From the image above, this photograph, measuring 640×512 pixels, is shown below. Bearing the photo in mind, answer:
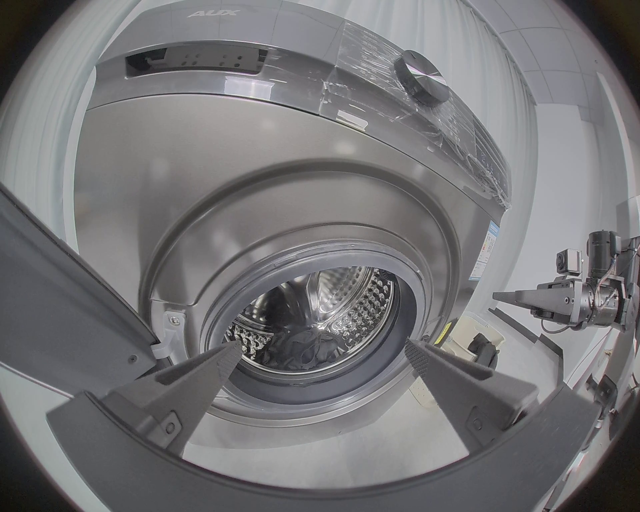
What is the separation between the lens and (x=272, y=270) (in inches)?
5.62

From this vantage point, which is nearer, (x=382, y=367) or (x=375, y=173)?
(x=375, y=173)

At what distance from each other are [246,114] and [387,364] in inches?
15.86

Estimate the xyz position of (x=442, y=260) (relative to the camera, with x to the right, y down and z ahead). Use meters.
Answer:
(0.172, 0.007, 0.210)

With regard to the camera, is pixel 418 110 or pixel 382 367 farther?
pixel 382 367

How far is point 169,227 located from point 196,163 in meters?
0.05

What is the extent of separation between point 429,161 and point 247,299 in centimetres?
21.5

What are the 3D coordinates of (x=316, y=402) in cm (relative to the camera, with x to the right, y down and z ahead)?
(-0.6, 27.8, 26.6)

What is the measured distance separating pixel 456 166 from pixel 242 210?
22.2 cm

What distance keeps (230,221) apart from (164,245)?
0.06 meters

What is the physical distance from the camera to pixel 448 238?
0.636ft

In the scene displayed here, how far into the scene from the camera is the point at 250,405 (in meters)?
0.21

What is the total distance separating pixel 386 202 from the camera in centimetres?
15.3

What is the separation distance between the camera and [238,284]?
0.14m

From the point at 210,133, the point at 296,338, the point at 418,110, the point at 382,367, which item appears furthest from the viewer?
the point at 296,338

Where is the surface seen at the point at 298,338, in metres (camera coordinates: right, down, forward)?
(-0.051, 0.206, 0.404)

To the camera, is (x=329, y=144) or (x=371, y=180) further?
(x=371, y=180)

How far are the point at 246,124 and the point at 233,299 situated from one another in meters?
0.14

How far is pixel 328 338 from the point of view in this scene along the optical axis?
443mm

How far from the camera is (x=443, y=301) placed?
0.821 feet

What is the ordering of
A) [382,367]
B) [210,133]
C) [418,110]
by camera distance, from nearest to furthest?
[210,133], [418,110], [382,367]

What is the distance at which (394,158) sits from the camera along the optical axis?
12.9 centimetres

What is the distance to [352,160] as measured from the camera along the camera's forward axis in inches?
4.86
